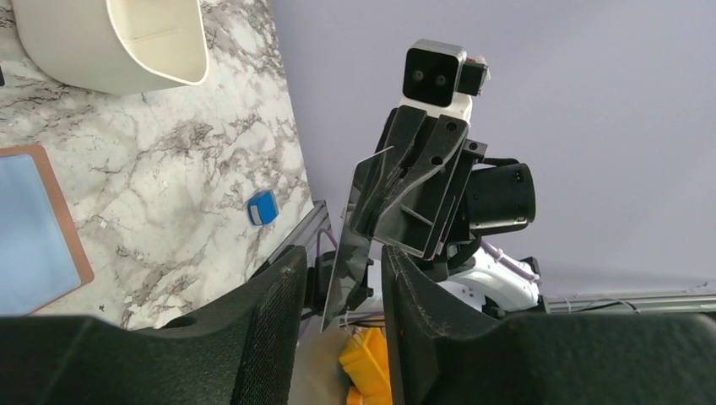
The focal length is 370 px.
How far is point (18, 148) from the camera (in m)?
0.234
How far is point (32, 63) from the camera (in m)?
0.254
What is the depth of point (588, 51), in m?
0.636
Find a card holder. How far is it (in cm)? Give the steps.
Position in the image: (46, 269)
Edge pixels: (46, 153), (46, 304)
Size in the image = 304 - 153 = 151 px
Actual size ≈ 10.1 cm
Distance from the camera = focal length × actual size / size in the image = 370 × 10.1 / 151 = 24.7 cm
